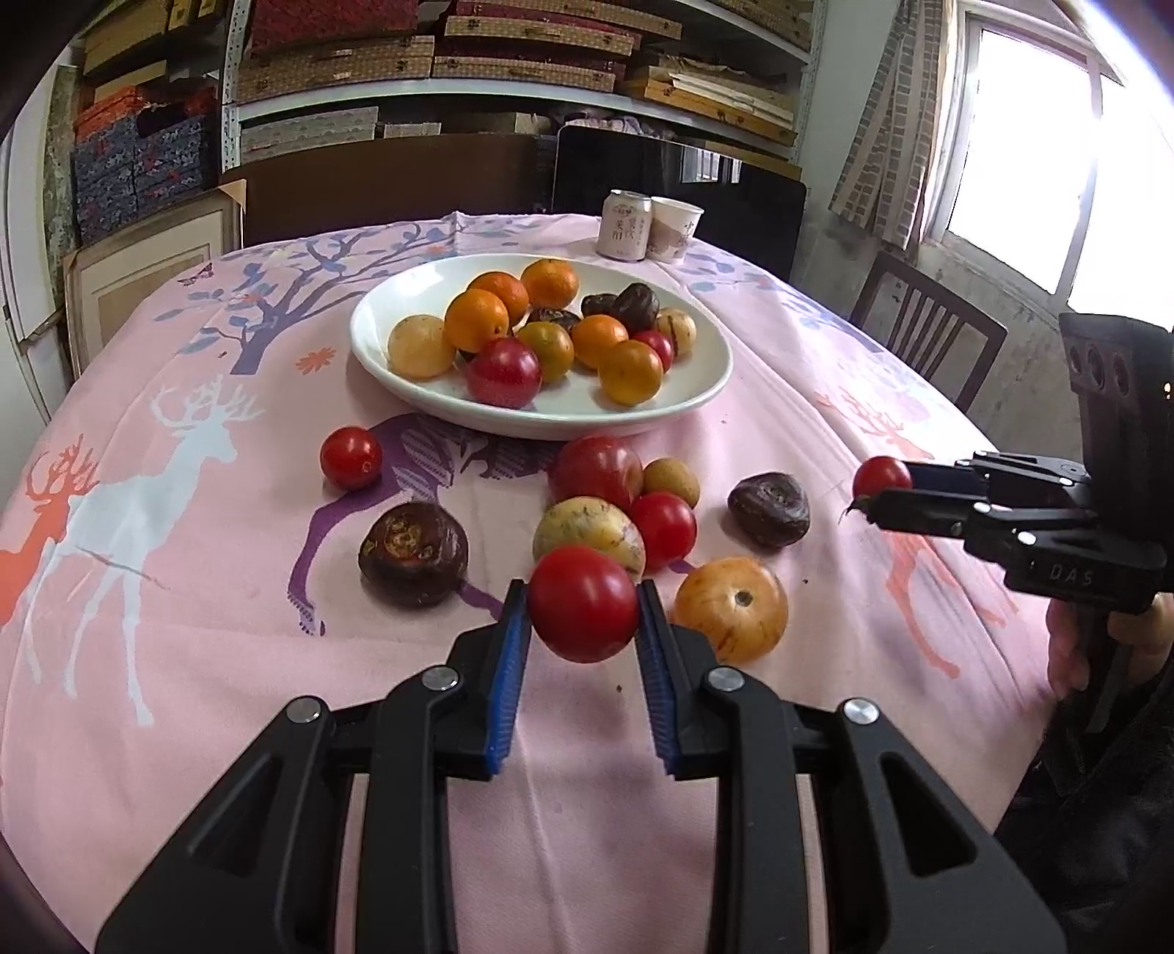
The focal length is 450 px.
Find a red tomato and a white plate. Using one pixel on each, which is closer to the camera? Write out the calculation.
Red tomato: at (580, 597), depth ≈ 10.5 cm
White plate: at (434, 286), depth ≈ 32.6 cm
Depths: 10.5 < 32.6
Answer: red tomato
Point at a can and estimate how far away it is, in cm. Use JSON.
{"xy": [625, 220], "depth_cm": 49.4}
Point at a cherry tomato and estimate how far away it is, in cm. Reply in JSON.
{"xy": [352, 455], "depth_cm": 18.3}
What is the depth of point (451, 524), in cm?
16.6
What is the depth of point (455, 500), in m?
0.20
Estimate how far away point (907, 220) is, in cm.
95.0
